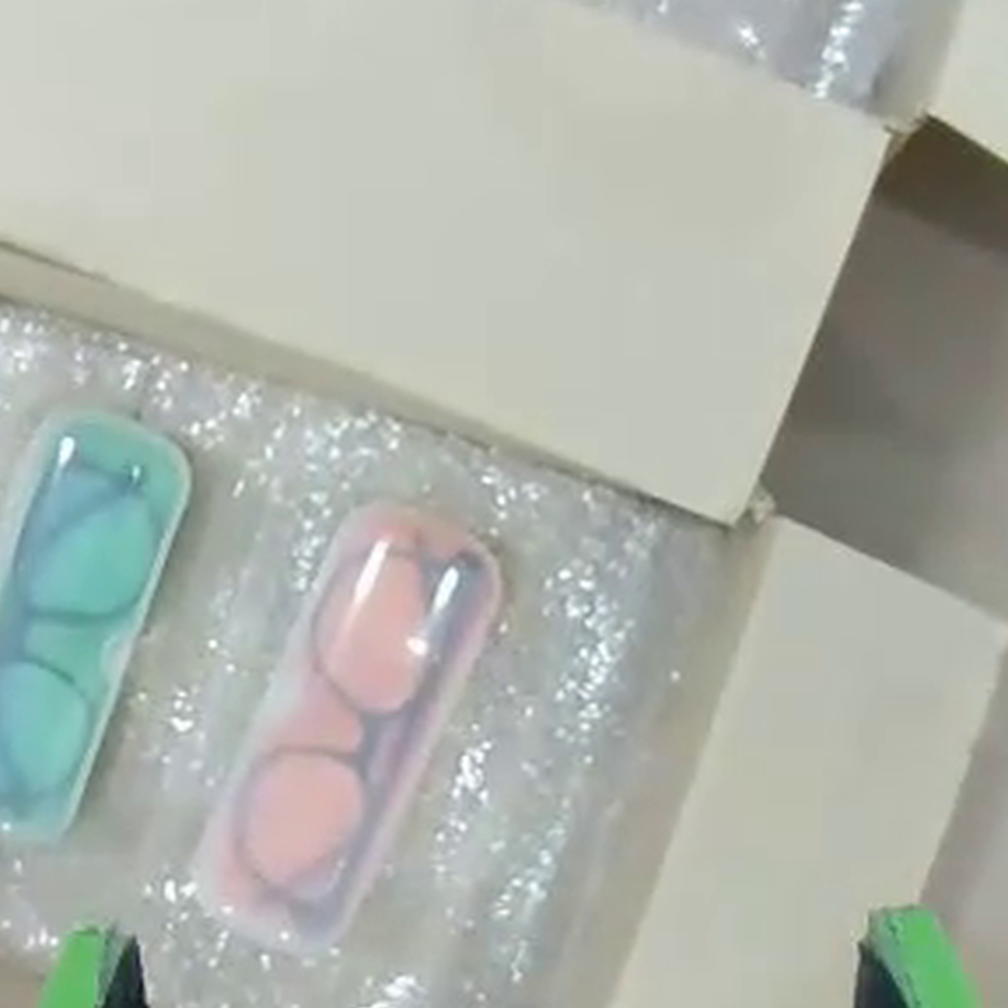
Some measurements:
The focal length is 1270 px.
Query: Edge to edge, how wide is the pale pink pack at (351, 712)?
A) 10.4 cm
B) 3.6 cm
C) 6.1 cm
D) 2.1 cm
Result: C
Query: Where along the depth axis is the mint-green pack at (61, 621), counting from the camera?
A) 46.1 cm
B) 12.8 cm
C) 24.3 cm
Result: A
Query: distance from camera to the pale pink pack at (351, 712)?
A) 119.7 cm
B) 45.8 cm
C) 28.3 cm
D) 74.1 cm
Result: B
